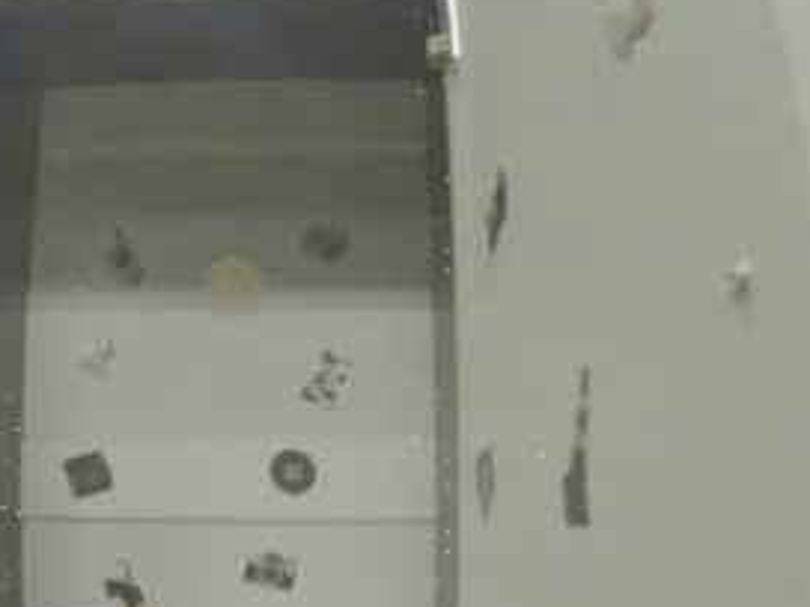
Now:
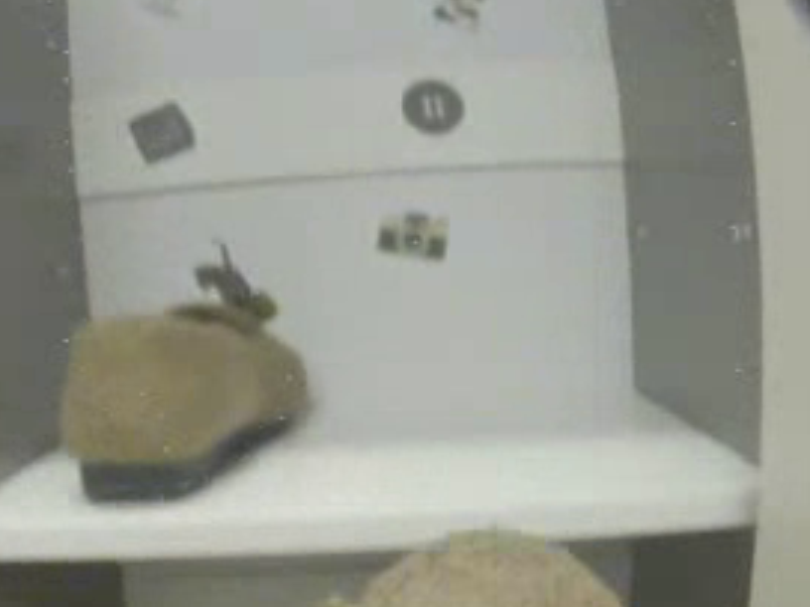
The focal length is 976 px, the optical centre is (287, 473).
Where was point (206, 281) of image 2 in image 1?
[113, 591]
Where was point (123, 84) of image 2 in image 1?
[62, 431]
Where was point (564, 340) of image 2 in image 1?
out of view
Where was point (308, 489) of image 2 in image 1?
out of view
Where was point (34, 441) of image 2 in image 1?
out of view
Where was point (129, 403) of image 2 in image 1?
out of view
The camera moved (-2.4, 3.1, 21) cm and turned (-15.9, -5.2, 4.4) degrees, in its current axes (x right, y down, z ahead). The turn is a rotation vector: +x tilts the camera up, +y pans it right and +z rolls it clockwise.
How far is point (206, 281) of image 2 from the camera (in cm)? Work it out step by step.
Same point in image 1: (113, 591)
Lens distortion: too large to triangulate
Estimated depth ~ 61.3 cm
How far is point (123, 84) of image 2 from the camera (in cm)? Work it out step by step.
Same point in image 1: (62, 431)
Lens distortion: too large to triangulate
Estimated depth ~ 58.3 cm
